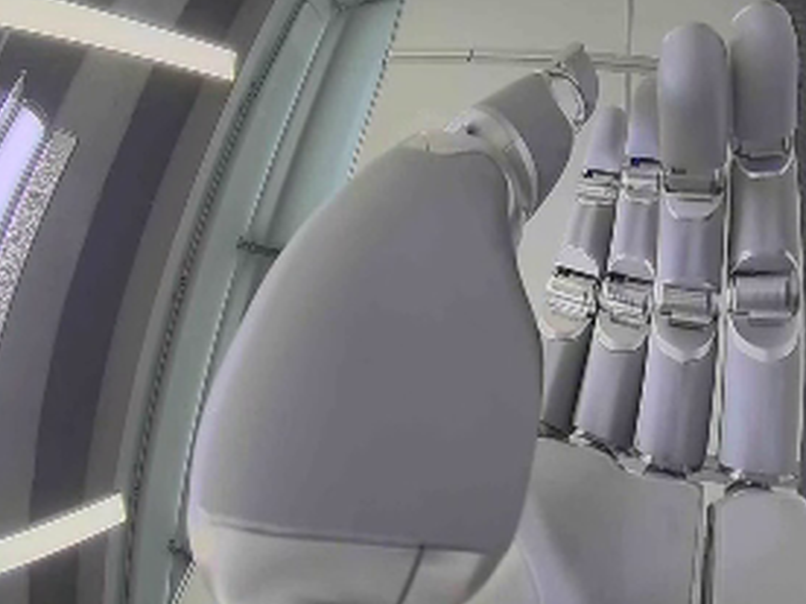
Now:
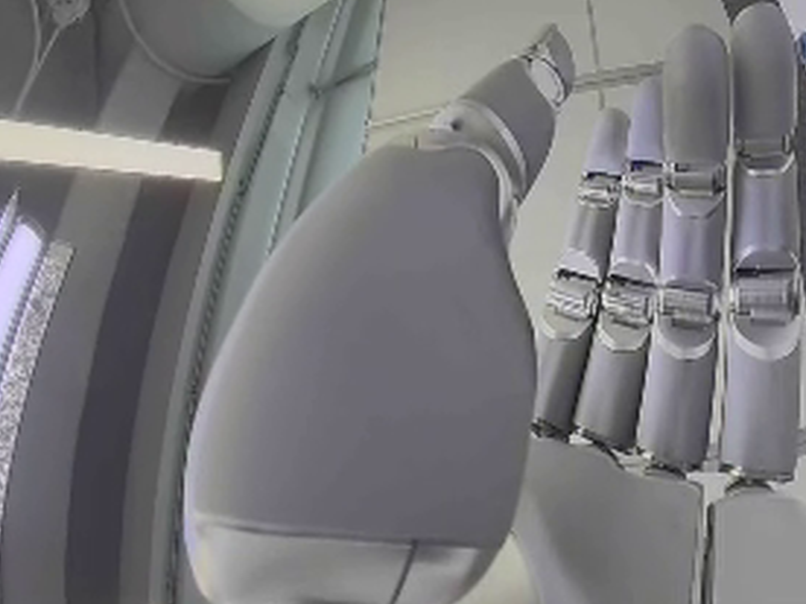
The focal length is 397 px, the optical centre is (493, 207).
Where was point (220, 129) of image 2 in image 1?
[237, 28]
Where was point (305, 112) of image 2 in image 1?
[325, 25]
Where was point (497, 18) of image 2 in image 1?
out of view
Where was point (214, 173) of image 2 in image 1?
[227, 71]
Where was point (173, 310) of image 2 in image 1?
[170, 203]
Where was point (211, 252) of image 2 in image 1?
[215, 151]
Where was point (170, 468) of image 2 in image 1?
[150, 360]
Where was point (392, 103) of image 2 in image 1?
[417, 35]
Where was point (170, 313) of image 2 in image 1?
[167, 206]
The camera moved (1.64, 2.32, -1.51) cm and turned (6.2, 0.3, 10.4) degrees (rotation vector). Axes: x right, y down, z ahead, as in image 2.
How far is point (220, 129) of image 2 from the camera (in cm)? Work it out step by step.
Same point in image 1: (237, 28)
Lens distortion: too large to triangulate
Depth by eye ≈ 168.0 cm
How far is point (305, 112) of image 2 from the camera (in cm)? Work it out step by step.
Same point in image 1: (325, 25)
Lens distortion: too large to triangulate
Depth by eye ≈ 206.7 cm
